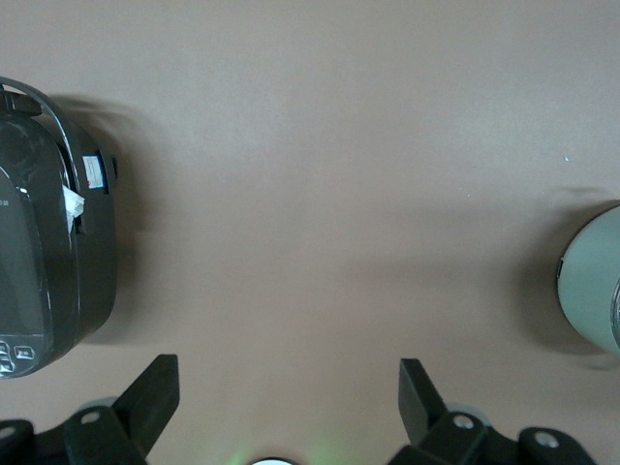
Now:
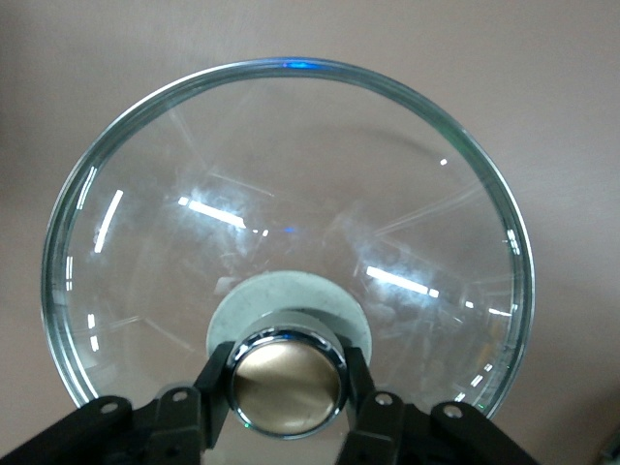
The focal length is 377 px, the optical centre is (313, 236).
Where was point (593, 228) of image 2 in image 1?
[492, 148]
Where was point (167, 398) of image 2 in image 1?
on the gripper
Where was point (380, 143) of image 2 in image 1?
[363, 145]
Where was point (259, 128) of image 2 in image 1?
[300, 159]
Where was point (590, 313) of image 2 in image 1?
[513, 195]
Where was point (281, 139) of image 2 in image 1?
[312, 161]
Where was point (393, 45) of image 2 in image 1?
[352, 96]
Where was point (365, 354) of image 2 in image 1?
on the gripper
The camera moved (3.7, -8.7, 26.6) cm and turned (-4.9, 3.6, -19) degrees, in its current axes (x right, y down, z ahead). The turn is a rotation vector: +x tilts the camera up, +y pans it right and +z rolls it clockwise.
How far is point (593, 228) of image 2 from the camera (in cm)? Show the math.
In image 1: (492, 148)
Lens distortion: small
With the camera's turn undone = (492, 148) rotated by (4.9, -3.6, 19) degrees = (490, 176)
Disparity in x = 490 − 593 = -103 px
Pixels from centre = 490 − 313 = 177 px
Depth = (focal length × move right − pixels from centre × move ahead) / disparity = (377 × 3.7 − 177 × 26.6) / (-103) = (1394.9 − 4708.2) / (-103) = -3313.3 / (-103) = 32.2 cm
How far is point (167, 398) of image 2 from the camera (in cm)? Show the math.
In image 1: it moves with the camera, so can't triangulate
Estimated depth ≈ 11.5 cm
